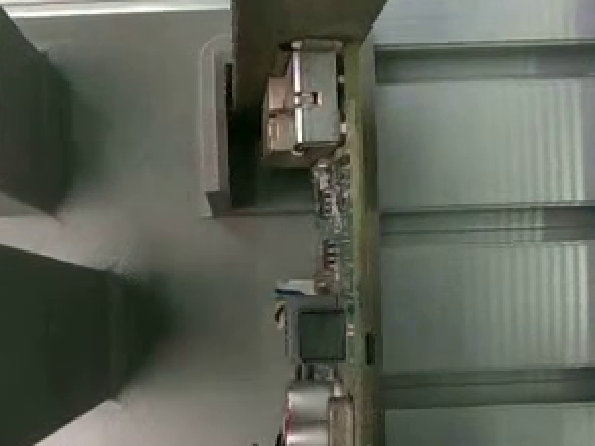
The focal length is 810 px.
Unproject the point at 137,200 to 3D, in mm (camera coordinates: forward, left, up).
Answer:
(192, 38, 5)

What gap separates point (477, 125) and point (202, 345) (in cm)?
8.6

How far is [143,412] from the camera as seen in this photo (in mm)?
187

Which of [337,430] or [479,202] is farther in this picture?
[479,202]

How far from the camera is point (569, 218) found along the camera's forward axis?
0.661 ft

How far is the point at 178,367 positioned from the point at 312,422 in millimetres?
59

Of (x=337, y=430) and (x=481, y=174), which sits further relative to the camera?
(x=481, y=174)

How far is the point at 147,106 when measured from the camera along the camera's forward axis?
195 mm

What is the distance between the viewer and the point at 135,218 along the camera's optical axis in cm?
19.2

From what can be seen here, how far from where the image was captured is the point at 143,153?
193 mm

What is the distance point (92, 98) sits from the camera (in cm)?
19.4

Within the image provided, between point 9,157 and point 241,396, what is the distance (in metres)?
0.076

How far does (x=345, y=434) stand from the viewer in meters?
0.128

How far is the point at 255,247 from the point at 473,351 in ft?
0.195

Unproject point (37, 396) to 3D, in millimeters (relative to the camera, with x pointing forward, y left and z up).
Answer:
(103, 35, -23)

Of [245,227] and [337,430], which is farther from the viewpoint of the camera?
[245,227]

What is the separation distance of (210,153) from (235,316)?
0.049m

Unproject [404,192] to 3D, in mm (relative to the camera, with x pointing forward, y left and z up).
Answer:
(201, -26, 7)

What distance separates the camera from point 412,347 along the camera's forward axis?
19.8cm

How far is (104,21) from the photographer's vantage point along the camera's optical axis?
197 mm

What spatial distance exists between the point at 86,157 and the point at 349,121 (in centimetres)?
8.9
